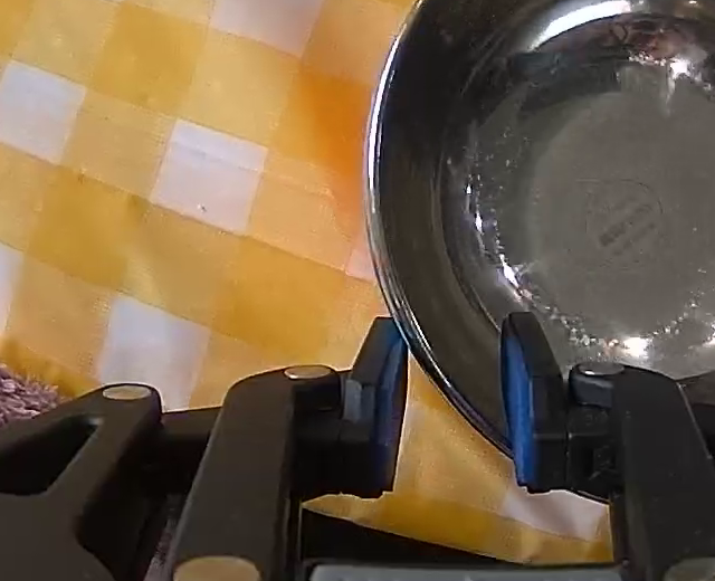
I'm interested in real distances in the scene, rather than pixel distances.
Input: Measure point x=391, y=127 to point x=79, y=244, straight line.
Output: Looks like 129 mm.
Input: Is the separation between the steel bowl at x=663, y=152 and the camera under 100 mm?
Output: no
